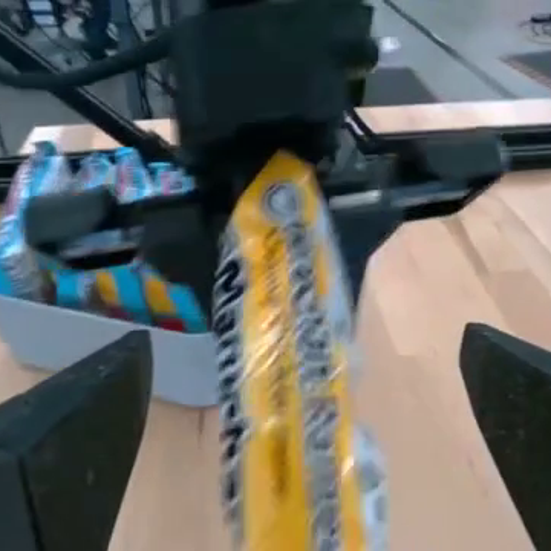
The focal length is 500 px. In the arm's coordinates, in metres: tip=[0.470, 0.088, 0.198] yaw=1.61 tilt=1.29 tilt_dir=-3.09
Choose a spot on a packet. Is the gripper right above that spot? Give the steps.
Packet: at (279, 381)
Going straight down, the gripper lands at: (304, 410)
Error right in the image ≈ -0.006 m
Error up in the image ≈ 0.006 m
Image right, in the arm's axes = (cos(yaw), sin(yaw)) = (cos(1.61), sin(1.61)) = (-0.039, 0.999)
Image up, in the arm's axes = (-sin(yaw), cos(yaw)) = (-0.999, -0.039)
Move = error right * image right + error up * image up = -0.006 * (-0.039, 0.999) + 0.006 * (-0.999, -0.039) = (-0.006, -0.006) m
Goal = tip + move = (0.470, 0.088) + (-0.006, -0.006) = (0.464, 0.082) m
Distance to move = sqrt((-0.006)^2 + (-0.006)^2) = 0.008 m
Lined up (within 0.02 m)? 0.008 < 0.02, so yes
